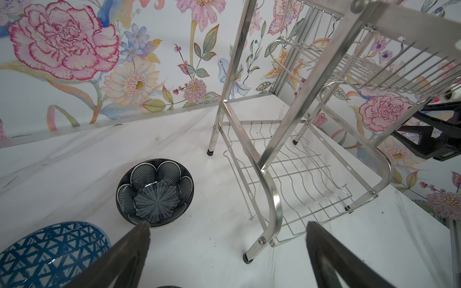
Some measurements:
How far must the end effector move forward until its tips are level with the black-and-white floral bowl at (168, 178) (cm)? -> Still 18.9 centimetres.
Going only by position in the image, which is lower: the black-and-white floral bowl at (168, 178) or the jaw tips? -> The jaw tips are lower in the image.
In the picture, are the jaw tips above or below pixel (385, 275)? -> In the picture, the jaw tips are above pixel (385, 275).
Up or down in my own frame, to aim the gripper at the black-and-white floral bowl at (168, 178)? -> The gripper should go down.
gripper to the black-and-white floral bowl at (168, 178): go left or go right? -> I'm going with left.
